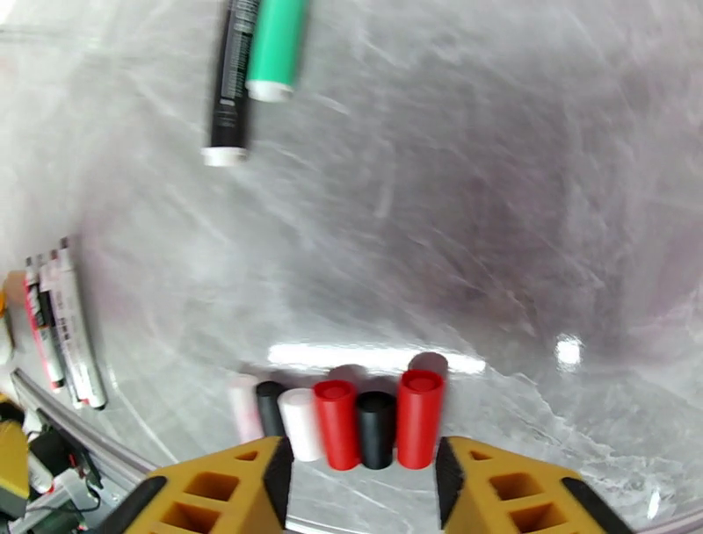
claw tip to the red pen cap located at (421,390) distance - 37 mm
